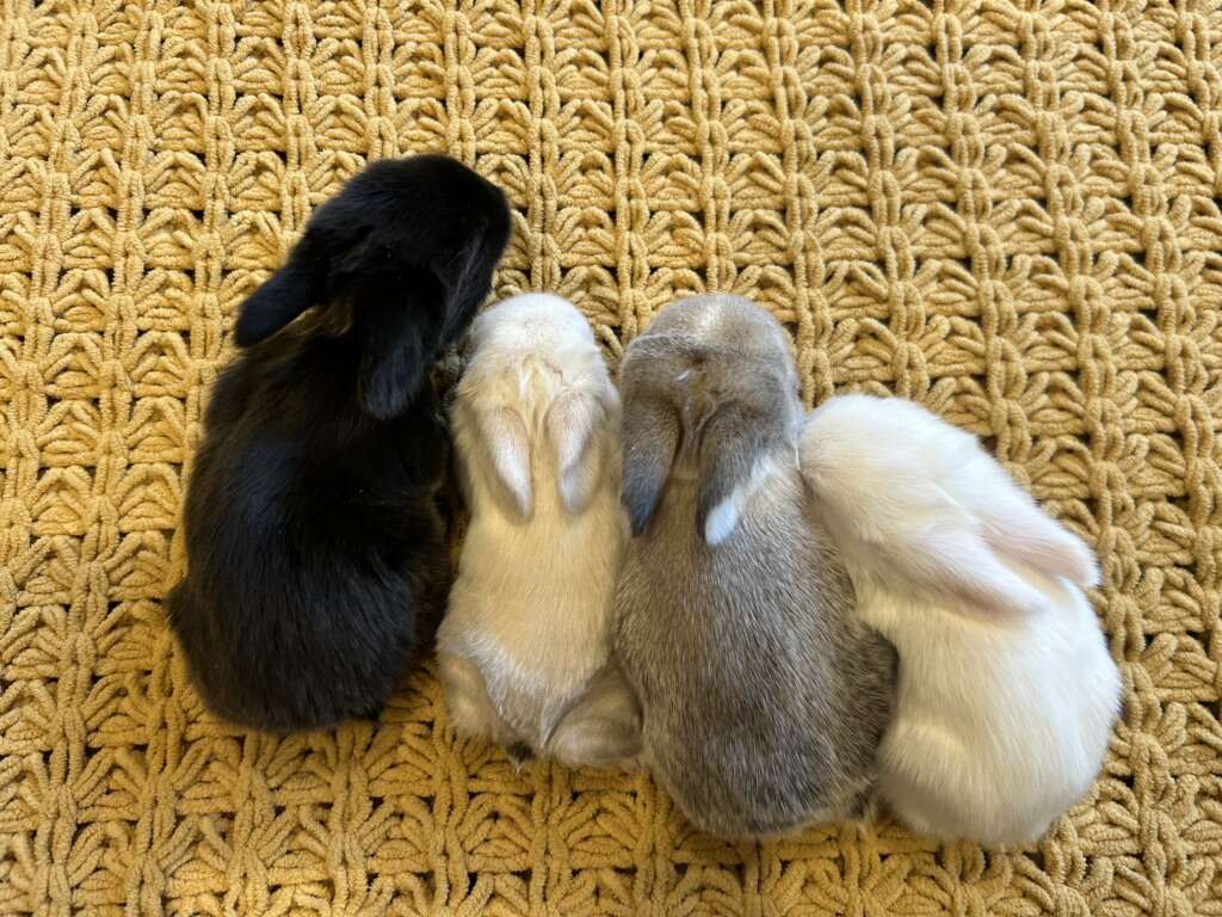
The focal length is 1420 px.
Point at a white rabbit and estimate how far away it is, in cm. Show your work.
Position in the image: (537, 540)
Opposite edges: (532, 294), (544, 752)
Size in the image = sqrt((544 - 532)**2 + (752 - 294)**2) = 458 px
True size ~ 12.7 cm
Distance = focal length * true size / size in the image = 1420 * 12.7 / 458 = 39.4 cm
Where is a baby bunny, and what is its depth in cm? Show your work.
Position in the image: (334, 454)
Opposite edges: (260, 727), (417, 160)
Size in the image = sqrt((417 - 260)**2 + (727 - 160)**2) = 588 px
True size ~ 16.1 cm
Distance = focal length * true size / size in the image = 1420 * 16.1 / 588 = 38.9 cm
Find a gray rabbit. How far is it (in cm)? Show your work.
Position in the image: (736, 584)
Opposite edges: (690, 299), (781, 830)
Size in the image = sqrt((781 - 690)**2 + (830 - 299)**2) = 539 px
True size ~ 14.5 cm
Distance = focal length * true size / size in the image = 1420 * 14.5 / 539 = 38.2 cm
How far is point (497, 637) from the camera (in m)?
0.391
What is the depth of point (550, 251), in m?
0.435
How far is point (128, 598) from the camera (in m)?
0.422
